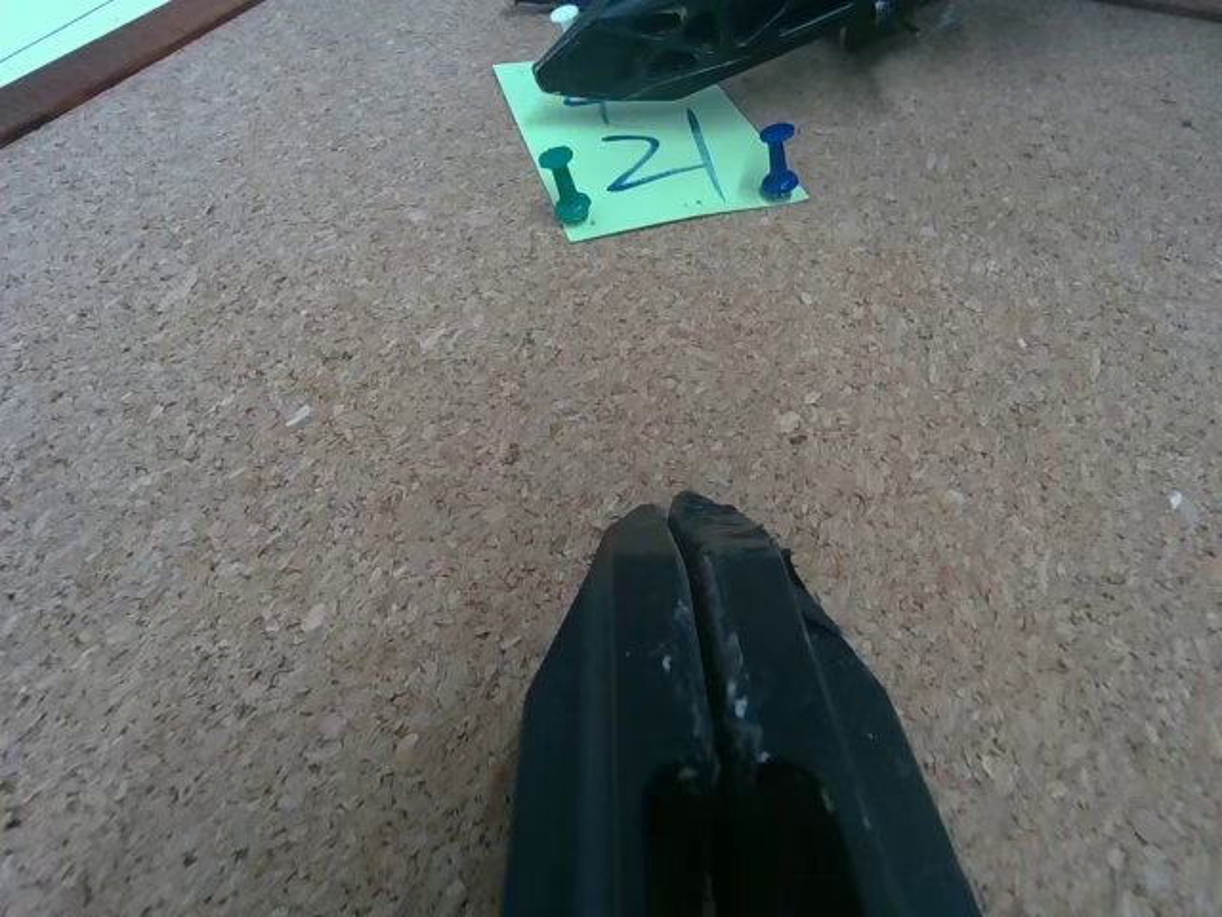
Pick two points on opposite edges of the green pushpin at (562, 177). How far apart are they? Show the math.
True size: about 1.5 cm
Edges: (553, 147), (577, 222)
Size in pixels = sqrt((577 - 553)^2 + (222 - 147)^2) = 79 px
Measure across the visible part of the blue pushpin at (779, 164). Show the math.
True size: about 1.5 cm
Edges: (779, 123), (779, 199)
Size in pixels = 199 - 123 = 76 px
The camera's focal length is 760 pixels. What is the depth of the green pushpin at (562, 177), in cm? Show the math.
Depth = focal length * true size / size in pixels = 760 * 1.5 / 79 = 14.4 cm
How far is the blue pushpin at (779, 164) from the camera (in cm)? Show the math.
Depth = focal length * true size / size in pixels = 760 * 1.5 / 76 = 15.0 cm
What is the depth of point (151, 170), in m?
0.16
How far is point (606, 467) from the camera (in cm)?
11.5
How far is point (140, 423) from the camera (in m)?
0.12
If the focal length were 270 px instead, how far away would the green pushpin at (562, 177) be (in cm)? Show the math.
Depth = focal length * true size / size in pixels = 270 * 1.5 / 79 = 5.1 cm
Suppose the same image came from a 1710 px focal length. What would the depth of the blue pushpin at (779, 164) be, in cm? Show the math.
Depth = focal length * true size / size in pixels = 1710 * 1.5 / 76 = 33.8 cm
